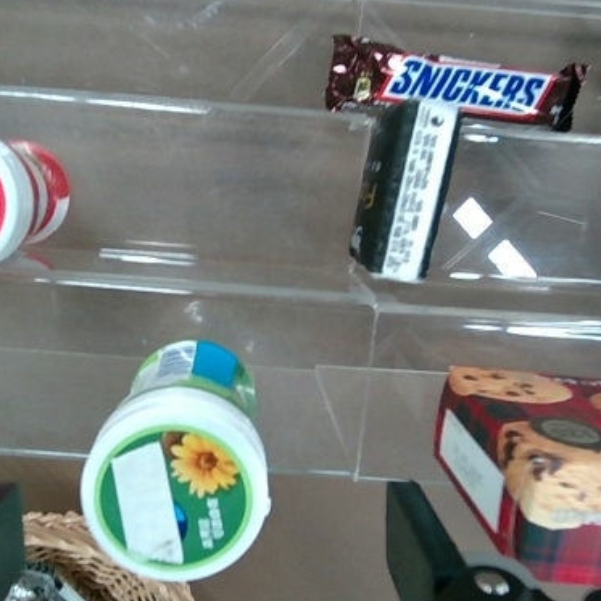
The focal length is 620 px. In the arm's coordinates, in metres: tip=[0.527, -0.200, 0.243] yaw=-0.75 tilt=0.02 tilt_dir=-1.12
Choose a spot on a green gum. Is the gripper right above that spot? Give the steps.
Green gum: pixel (179, 492)
Where the gripper would land: (210, 452)
Gap right in the picture ≈ -0.008 m
Gap up in the picture ≈ -0.012 m
Picture right, in the arm's axes = (cos(yaw), sin(yaw)) = (cos(-0.75), sin(-0.75)) = (0.732, -0.682)
Picture up, in the arm's axes = (-sin(yaw), cos(yaw)) = (0.682, 0.732)
Move = gap right × picture right + gap up × picture up = -0.008 × (0.732, -0.682) + (-0.012) × (0.682, 0.732) = (-0.014, -0.003) m
Goal = tip + move = (0.527, -0.200) + (-0.014, -0.003) = (0.513, -0.203) m
Distance to move = √((-0.014)² + (-0.003)²) = 0.014 m
Lined up (within 0.02 m)? 0.014 < 0.02, so yes
